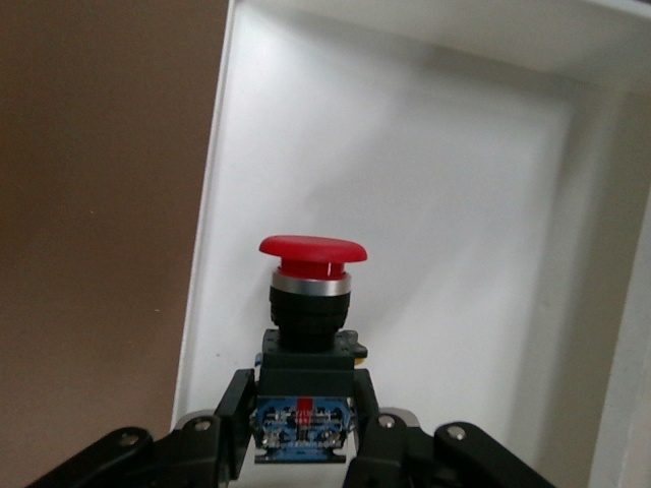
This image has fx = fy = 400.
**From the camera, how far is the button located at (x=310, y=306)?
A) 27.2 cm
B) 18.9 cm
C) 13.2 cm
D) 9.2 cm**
C)

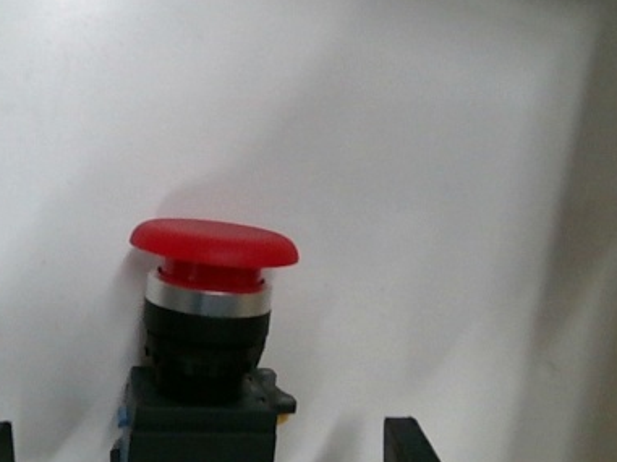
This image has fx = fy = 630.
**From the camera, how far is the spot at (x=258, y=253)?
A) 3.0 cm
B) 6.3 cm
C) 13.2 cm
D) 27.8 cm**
C)

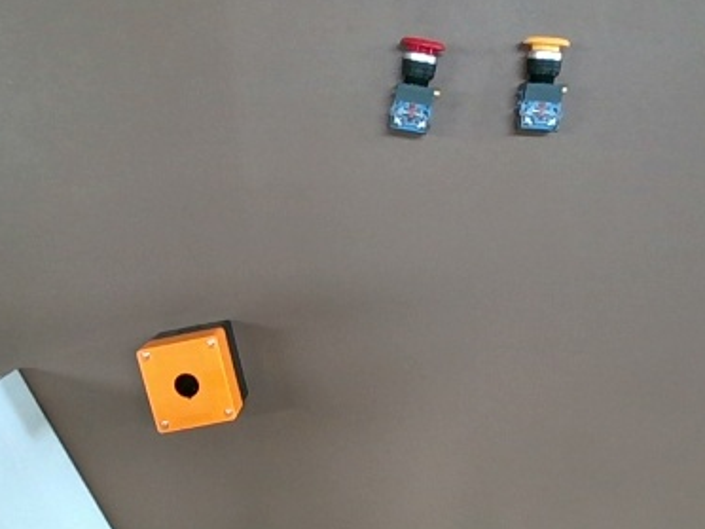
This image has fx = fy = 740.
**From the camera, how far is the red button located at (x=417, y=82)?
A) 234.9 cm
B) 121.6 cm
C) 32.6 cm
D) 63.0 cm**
D)

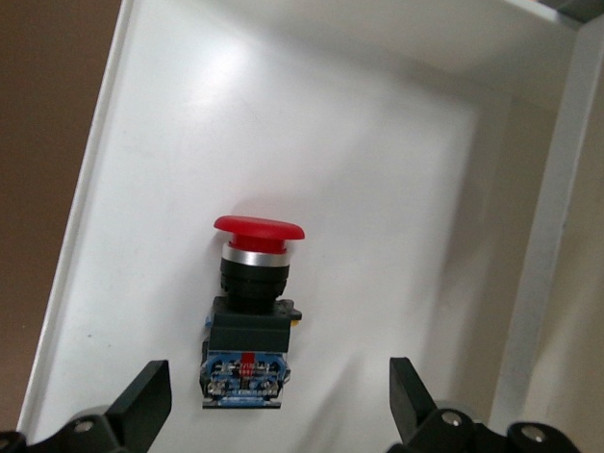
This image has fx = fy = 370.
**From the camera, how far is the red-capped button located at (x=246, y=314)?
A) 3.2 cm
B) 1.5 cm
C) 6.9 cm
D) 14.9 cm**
D)

